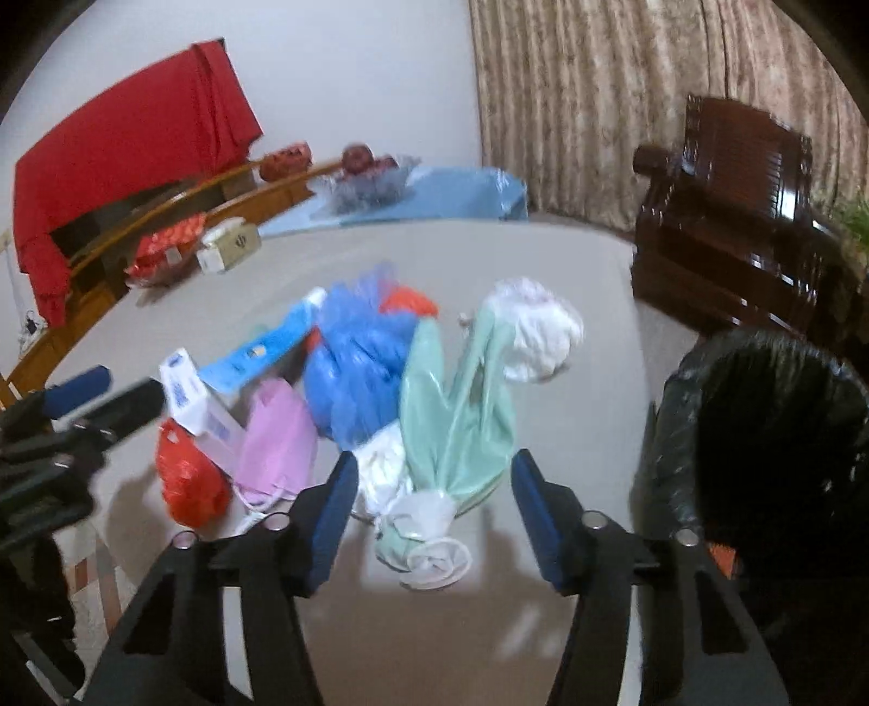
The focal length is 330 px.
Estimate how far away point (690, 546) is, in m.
0.055
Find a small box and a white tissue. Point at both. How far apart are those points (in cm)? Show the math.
Small box: at (233, 239), depth ≈ 53.7 cm
White tissue: at (547, 325), depth ≈ 20.7 cm
Difference across the image ≈ 52.5 cm
Depth difference = 53.7 - 20.7 = 33.0 cm
Distance = √(difference across the image² + depth difference²) = √(52.5² + 33.0²) = 62.0 cm
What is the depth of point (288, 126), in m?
1.274
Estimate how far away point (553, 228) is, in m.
0.451
